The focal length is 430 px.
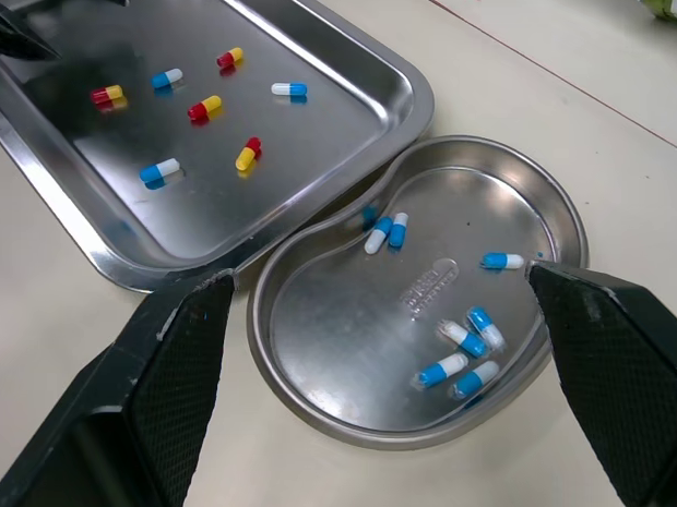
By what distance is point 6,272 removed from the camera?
0.202m

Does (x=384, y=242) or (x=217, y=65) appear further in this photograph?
(x=217, y=65)

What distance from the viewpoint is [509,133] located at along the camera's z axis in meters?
0.260

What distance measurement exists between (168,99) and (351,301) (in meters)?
0.179

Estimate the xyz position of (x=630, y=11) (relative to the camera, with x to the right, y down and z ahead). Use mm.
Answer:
(236, -195, 335)

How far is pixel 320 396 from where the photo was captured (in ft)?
0.593

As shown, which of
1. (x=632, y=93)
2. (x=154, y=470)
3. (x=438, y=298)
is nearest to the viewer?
(x=154, y=470)

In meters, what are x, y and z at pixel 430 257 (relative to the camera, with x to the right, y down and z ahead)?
(0.047, 0.002, 0.218)

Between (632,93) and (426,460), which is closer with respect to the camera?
(426,460)

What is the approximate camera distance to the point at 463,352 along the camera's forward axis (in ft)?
0.633

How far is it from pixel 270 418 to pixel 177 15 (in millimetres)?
296

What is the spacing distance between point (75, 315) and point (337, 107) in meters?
0.188

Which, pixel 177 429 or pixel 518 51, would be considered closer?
pixel 177 429

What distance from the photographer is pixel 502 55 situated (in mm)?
300

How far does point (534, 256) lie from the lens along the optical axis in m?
0.215

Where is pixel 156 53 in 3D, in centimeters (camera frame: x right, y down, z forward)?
(-12.5, -13.8, 29.1)

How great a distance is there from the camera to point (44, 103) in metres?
0.263

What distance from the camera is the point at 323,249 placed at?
0.210m

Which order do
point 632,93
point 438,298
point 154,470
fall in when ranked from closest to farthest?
point 154,470 < point 438,298 < point 632,93

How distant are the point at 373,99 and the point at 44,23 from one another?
24.3 cm

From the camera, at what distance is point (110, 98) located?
10.45 inches

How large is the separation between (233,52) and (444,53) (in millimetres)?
147

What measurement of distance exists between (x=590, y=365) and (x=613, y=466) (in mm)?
17
